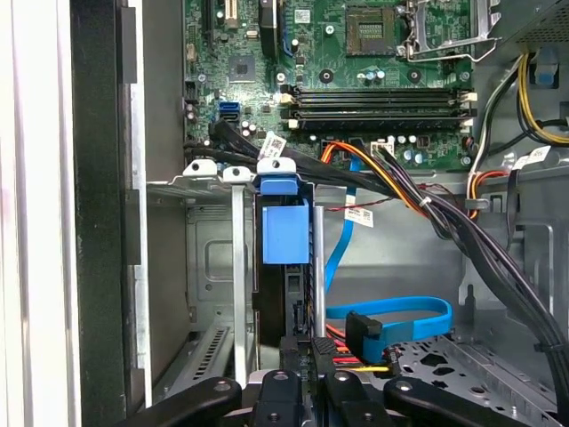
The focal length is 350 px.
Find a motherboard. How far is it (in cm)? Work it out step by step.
Location: (313, 73)
Edge pixels: (186, 85), (471, 85)
Span in the image = 471 - 186 = 285 px
Actual span ≈ 24.2 cm
Depth = focal length × actual span / span in the image = 350 × 24.2 / 285 = 29.7 cm
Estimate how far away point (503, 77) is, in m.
0.308
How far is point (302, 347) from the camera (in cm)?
15.8
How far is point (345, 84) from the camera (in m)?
0.299
